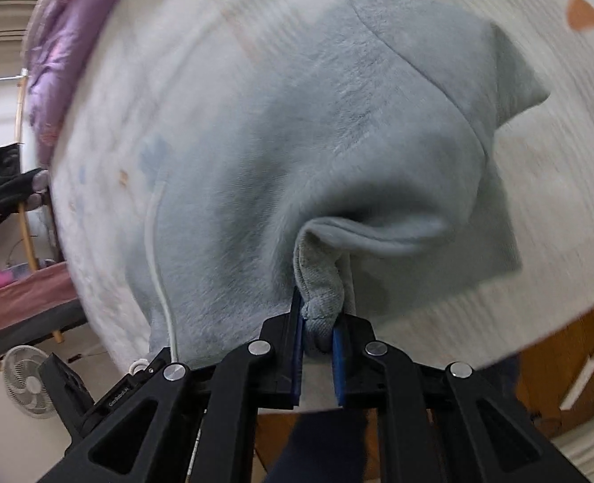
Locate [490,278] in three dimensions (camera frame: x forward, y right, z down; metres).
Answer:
(0.156, 0.134, 0.028)

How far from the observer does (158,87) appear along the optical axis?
273 mm

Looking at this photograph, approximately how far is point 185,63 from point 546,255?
0.383 m

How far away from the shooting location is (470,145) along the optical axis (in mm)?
115

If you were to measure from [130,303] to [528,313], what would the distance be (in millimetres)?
549

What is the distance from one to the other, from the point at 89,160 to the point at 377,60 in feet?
1.799

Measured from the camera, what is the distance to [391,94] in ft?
0.418

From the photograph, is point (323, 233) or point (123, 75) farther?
point (123, 75)

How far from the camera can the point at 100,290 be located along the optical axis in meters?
0.496

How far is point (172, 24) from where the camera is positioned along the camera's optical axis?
249 millimetres

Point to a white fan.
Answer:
(30, 382)

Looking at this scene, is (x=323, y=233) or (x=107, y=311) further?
(x=107, y=311)

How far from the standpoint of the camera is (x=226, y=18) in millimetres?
203

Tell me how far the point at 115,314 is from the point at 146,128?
1.330 feet

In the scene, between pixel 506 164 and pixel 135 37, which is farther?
pixel 135 37

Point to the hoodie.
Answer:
(313, 151)

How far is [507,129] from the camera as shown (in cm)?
12.3

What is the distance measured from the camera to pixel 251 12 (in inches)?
7.43

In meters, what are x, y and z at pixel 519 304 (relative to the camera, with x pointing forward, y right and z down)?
(0.141, 0.154, 0.047)
